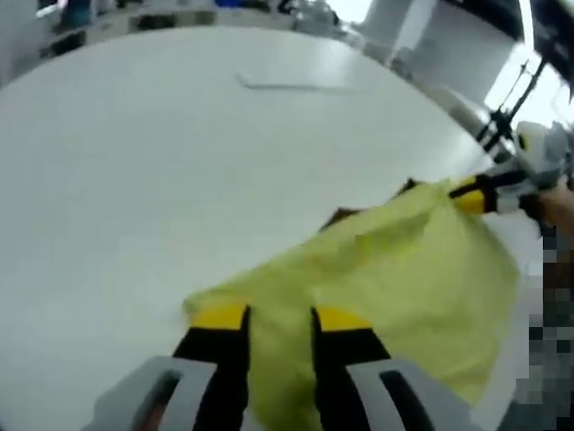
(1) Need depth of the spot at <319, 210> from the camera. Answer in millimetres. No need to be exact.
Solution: Around 183 mm
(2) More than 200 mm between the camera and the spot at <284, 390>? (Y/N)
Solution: N
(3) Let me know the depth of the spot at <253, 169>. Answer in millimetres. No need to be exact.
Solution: Around 191 mm
